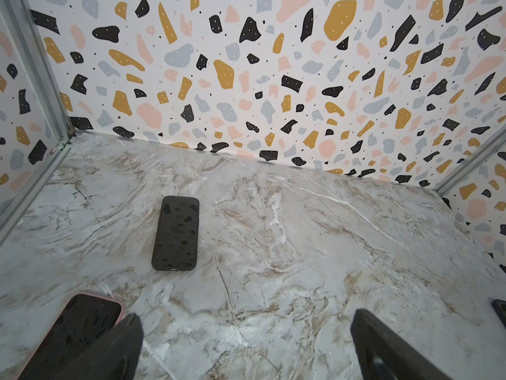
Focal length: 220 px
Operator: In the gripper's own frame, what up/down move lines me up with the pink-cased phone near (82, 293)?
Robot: Down by 6.4 inches.
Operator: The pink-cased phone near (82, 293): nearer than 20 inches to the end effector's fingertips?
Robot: Yes.
